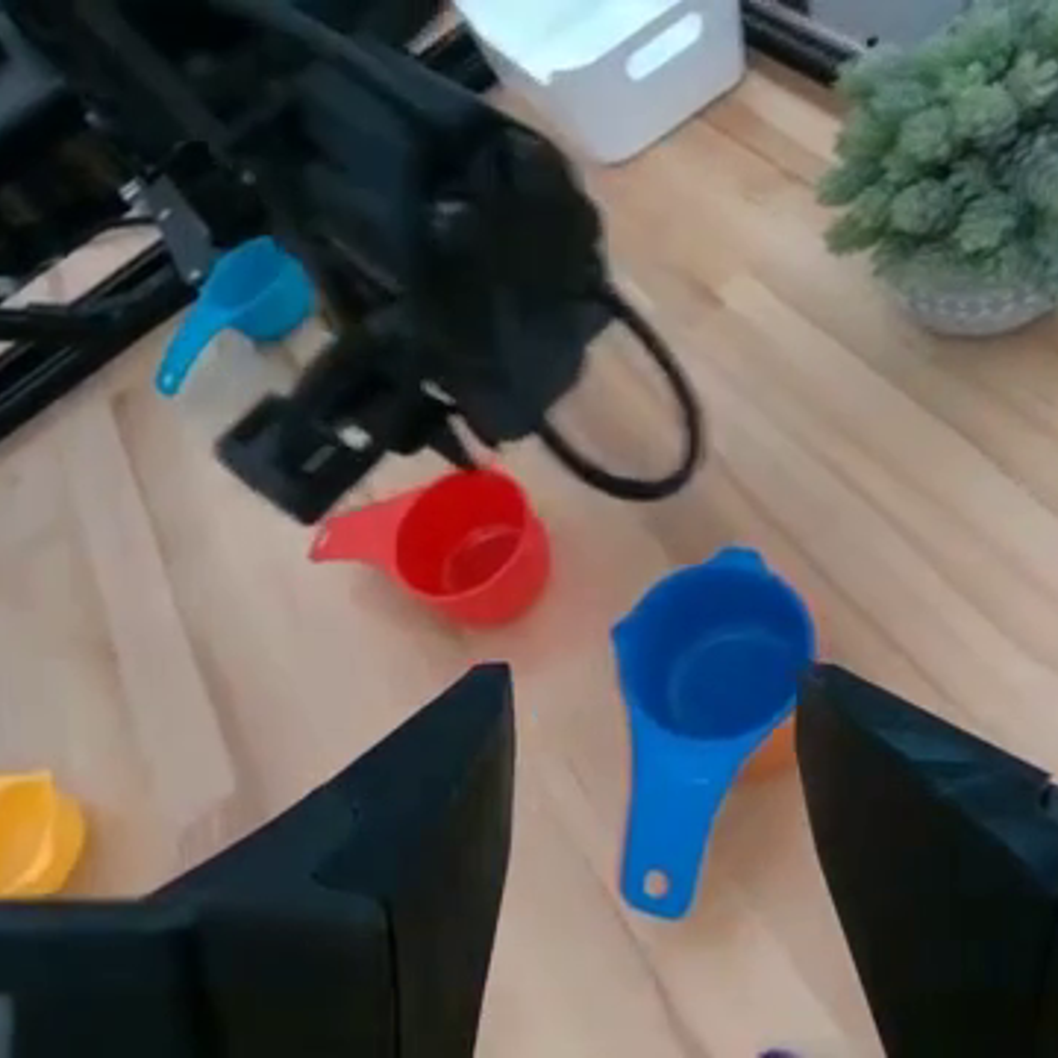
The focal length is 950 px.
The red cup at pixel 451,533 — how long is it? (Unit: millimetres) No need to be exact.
101

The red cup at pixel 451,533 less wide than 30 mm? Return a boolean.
False

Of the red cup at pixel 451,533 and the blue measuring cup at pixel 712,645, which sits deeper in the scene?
red cup

